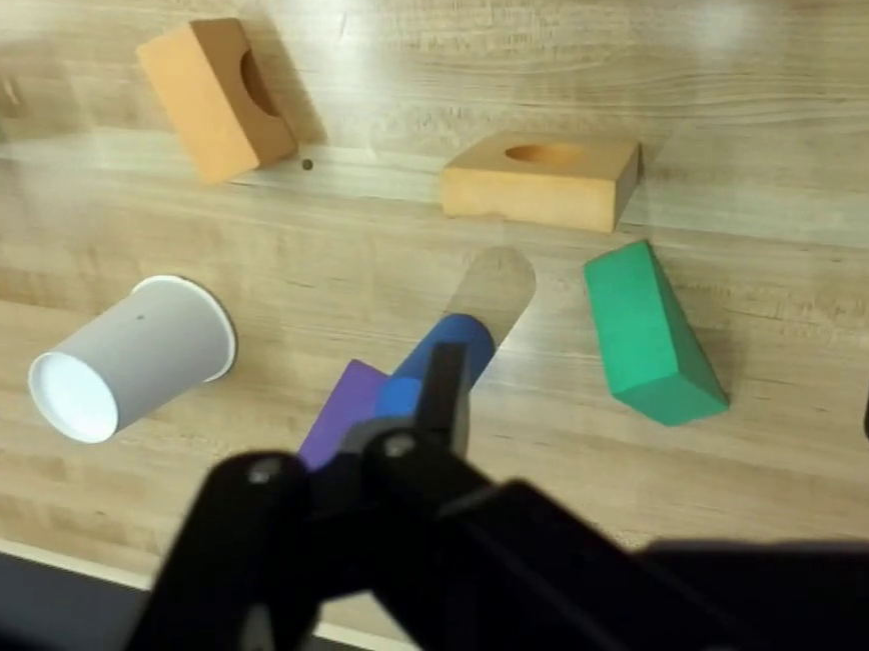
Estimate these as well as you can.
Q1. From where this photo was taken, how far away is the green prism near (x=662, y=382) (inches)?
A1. 13.4 inches

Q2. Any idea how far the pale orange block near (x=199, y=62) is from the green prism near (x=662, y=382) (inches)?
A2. 10.7 inches

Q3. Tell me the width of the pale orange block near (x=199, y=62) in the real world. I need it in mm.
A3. 52 millimetres

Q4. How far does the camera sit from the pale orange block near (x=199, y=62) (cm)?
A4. 35.9 centimetres

